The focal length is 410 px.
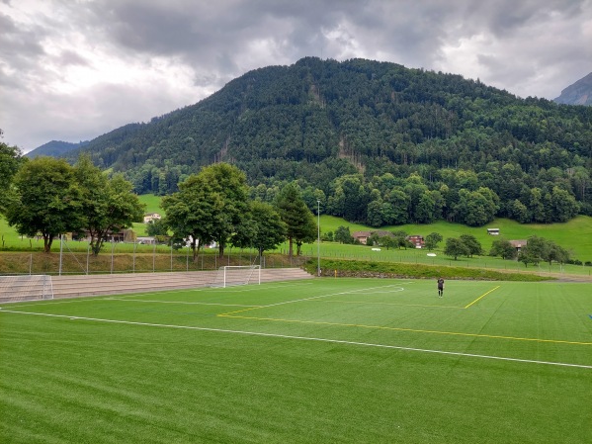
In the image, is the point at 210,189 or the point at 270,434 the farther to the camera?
the point at 210,189

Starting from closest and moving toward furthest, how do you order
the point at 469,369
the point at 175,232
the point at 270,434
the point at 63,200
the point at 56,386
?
the point at 270,434 → the point at 56,386 → the point at 469,369 → the point at 63,200 → the point at 175,232

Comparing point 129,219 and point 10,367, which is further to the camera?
point 129,219

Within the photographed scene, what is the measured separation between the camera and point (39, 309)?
20.3m

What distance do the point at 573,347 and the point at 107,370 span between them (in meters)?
12.9

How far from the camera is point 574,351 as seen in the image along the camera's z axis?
11697mm

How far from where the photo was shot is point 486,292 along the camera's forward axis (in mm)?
33551

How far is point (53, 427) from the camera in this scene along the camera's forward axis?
5.91 m

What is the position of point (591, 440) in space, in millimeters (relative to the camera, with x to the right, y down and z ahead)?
(4258, 3148, 5900)

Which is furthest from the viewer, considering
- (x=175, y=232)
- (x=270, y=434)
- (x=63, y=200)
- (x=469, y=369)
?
(x=175, y=232)

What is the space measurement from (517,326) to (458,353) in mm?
6362

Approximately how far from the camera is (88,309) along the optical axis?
20439mm

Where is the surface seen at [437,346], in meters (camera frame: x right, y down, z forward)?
(4.17, 3.68, 12.08)

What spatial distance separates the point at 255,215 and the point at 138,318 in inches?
1599

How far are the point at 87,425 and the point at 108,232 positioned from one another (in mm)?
41167

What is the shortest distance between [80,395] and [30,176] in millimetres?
32853

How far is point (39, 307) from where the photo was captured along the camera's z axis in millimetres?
21138

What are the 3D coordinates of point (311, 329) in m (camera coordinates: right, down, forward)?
(0.57, 3.90, 14.80)

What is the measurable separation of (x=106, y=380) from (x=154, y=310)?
1212 centimetres

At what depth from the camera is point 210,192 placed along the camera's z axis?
4605cm

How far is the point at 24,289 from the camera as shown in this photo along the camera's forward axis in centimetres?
2502

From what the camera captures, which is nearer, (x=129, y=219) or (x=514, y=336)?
(x=514, y=336)

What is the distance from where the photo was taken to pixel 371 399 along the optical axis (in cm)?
735
